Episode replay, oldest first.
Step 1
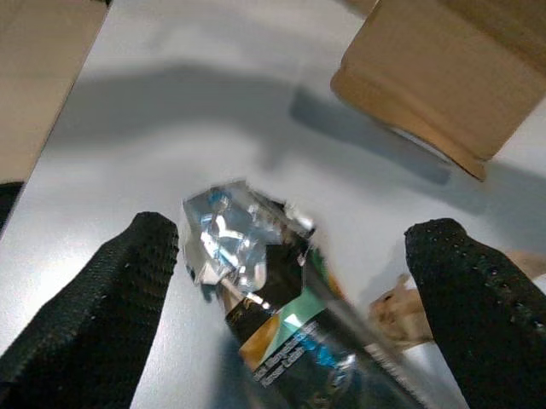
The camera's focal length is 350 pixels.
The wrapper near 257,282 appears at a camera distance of 4.5 inches.
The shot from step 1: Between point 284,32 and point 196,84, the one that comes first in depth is point 196,84.
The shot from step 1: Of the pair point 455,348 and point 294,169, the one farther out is point 294,169.
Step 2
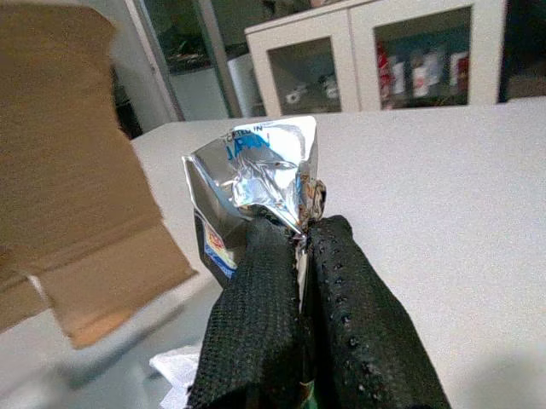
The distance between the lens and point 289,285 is 2.6 inches.
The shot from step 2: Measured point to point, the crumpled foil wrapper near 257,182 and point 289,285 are 1.9 inches apart.
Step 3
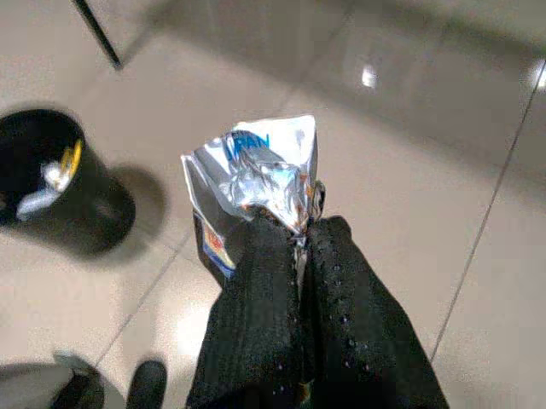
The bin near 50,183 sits 26.4 inches from the camera.
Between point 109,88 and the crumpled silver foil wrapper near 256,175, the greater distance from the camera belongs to point 109,88.
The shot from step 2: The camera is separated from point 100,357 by 10.4 inches.
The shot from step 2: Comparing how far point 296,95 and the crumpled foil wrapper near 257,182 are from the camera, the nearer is the crumpled foil wrapper near 257,182.
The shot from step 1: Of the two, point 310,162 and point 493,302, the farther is point 310,162.
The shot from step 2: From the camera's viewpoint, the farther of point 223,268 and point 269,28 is point 269,28.
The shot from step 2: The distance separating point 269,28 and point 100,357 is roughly 38.5 inches.
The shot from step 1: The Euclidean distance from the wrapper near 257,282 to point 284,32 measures 8.1 inches.
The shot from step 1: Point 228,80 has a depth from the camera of 8.7 inches.
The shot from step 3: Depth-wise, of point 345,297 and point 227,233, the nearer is point 345,297.
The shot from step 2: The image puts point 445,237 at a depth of 11.0 inches.
